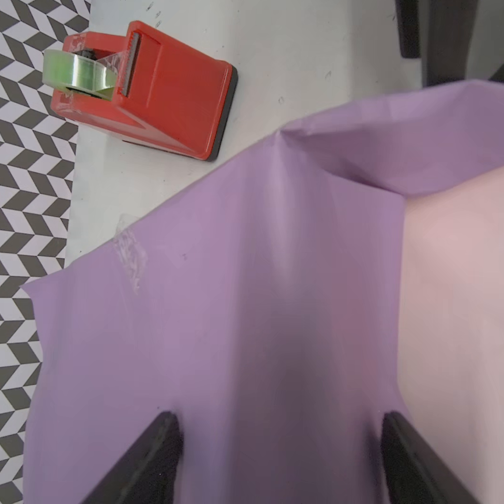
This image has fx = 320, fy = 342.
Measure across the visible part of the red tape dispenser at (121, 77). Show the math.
Physical span ≈ 13.6 cm
Opposite edges: (44, 56), (230, 108)
Span in pixels = √((230 - 44)² + (108 - 56)²) = 193 px
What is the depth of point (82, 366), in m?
0.14
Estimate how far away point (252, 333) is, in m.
0.08
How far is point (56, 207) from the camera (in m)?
0.44
